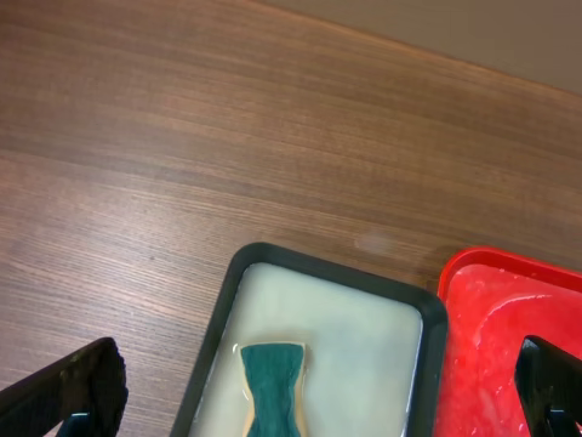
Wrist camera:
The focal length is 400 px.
How much extra distance from the camera does the spot at pixel (x=255, y=78) have compared with the spot at pixel (x=387, y=267)? -> Approx. 0.073 metres
